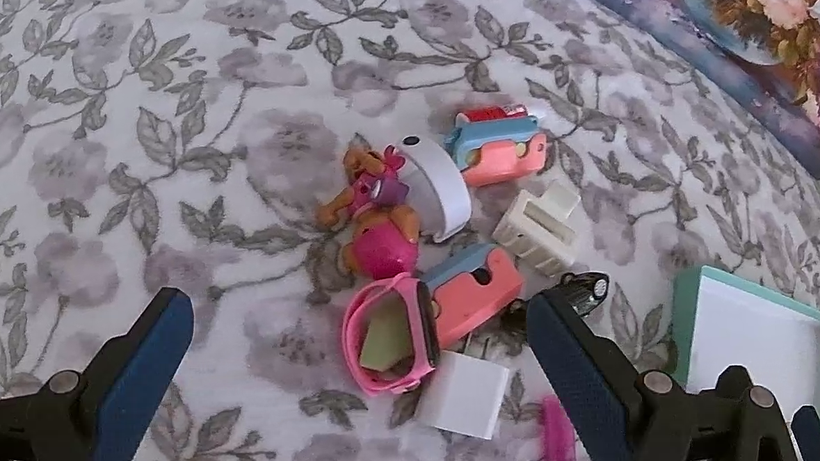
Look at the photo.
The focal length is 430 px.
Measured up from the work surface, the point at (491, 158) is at 0.021 m.
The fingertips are 0.110 m off the work surface.
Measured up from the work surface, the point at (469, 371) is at 0.024 m.
